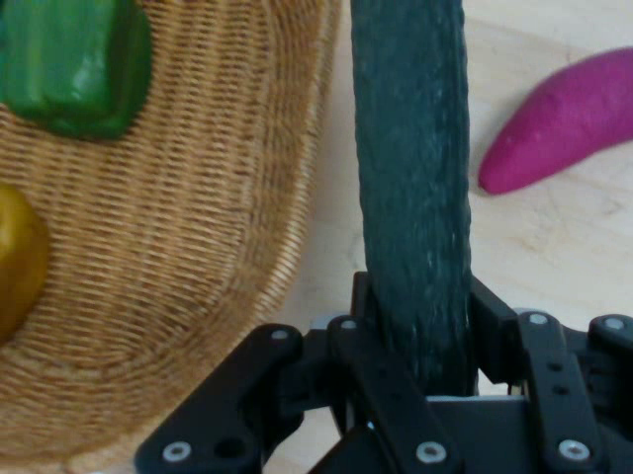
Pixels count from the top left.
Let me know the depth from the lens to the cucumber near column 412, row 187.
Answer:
Looks like 15.8 centimetres.
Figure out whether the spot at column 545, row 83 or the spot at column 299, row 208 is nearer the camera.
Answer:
The spot at column 299, row 208 is closer.
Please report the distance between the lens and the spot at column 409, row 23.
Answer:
Somewhere near 15.0 centimetres.
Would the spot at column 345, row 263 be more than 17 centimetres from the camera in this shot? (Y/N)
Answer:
Y
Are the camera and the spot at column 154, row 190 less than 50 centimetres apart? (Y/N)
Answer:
Y
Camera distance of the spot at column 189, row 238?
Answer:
It's roughly 33.2 centimetres from the lens.
